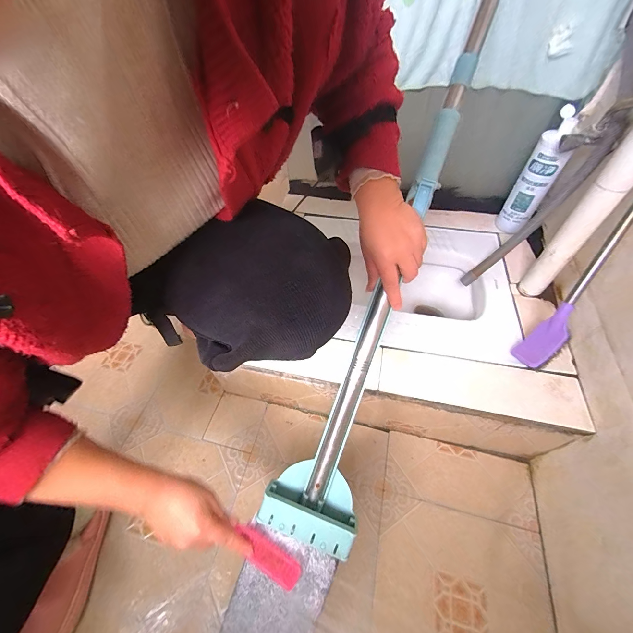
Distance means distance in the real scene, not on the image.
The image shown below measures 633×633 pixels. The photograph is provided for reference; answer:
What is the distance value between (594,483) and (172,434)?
815 mm

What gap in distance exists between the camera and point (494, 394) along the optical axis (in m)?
0.524

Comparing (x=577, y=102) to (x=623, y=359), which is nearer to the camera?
(x=623, y=359)

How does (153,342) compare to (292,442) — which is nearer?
(292,442)

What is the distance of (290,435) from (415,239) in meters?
0.525

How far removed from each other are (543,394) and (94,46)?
0.691m

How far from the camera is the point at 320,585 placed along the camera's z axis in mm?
385

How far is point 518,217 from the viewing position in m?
0.750

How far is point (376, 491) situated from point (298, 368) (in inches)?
12.40

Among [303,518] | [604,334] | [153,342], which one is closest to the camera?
[303,518]

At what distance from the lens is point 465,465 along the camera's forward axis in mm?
633

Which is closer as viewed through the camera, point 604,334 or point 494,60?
point 604,334

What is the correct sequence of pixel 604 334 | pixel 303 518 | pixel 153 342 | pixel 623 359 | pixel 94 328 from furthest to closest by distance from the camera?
pixel 153 342 → pixel 604 334 → pixel 623 359 → pixel 303 518 → pixel 94 328

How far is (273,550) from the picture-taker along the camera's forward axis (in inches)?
14.97

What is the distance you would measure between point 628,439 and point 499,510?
0.281 m

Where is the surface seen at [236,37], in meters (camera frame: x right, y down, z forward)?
(-0.041, -0.141, 0.147)

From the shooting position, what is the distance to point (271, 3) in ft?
0.561

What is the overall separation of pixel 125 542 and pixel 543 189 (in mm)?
1183

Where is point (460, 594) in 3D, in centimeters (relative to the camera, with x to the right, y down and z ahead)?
(25.3, 48.9, 50.9)

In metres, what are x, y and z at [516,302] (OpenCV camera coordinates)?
(0.452, -0.032, 0.654)

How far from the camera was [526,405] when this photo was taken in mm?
505

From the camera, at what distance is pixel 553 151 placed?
2.023 ft

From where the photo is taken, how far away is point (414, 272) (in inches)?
14.83
